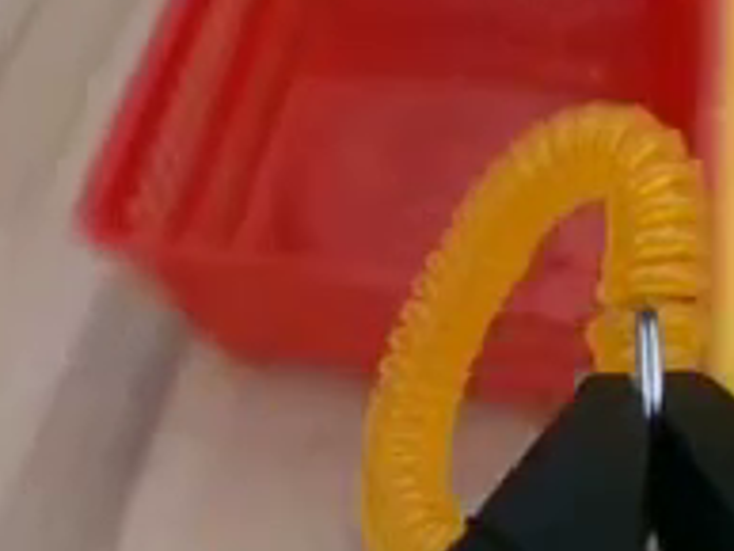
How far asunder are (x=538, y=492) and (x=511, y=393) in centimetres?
17.3

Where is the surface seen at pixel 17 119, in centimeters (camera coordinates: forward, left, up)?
(30.5, 8.2, 3.8)

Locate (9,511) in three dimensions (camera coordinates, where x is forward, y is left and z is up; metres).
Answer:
(0.248, 0.067, -0.045)

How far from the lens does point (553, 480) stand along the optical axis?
82mm

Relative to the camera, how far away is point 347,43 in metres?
0.313

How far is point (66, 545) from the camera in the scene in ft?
0.800

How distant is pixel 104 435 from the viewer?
0.843 feet

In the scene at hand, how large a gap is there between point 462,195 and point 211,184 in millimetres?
58

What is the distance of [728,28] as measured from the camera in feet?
0.779

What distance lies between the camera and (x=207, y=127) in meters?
0.262

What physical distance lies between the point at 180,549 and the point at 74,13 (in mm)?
150

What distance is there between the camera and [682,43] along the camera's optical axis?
0.268 meters

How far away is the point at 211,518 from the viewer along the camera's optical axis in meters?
0.245

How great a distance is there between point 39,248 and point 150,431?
0.054 meters

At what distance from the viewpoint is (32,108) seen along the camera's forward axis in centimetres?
30.7

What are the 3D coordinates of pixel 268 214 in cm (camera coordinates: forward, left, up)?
(28.4, 2.1, 1.4)

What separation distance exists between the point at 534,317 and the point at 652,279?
11.2 centimetres
